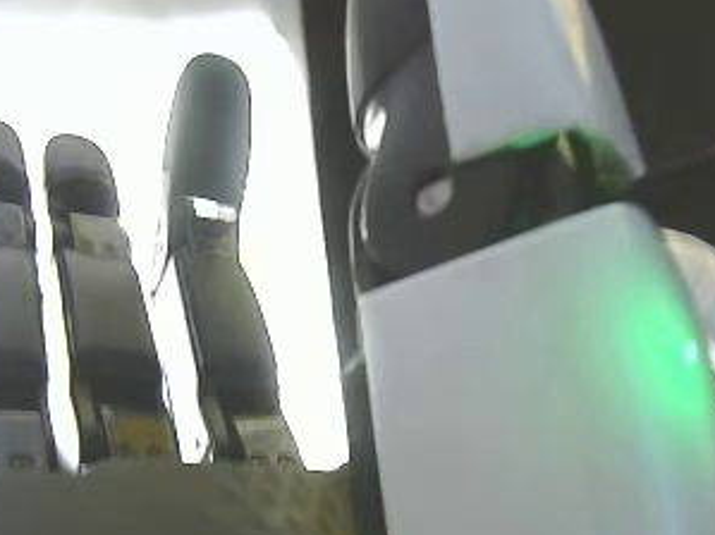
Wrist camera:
**Question:** Depth of the point at (151, 127) from the viewer?
**Answer:** 0.490 m

**Question:** Where along the depth axis is the point at (264, 65), counting from the camera?
**Answer:** 0.567 m

**Question:** Which lies at a shorter distance from the camera: the point at (285, 156) or the point at (130, 27)?
**Answer:** the point at (130, 27)

**Question:** So how far away from us is the point at (288, 177) in this picture?
**Answer:** 0.569 m

**Question:** How far into the scene is the point at (314, 146), counting from the camera?
**Answer:** 0.594 m

**Question:** distance from the point at (130, 27) to the point at (288, 177)?
**Answer:** 0.146 m

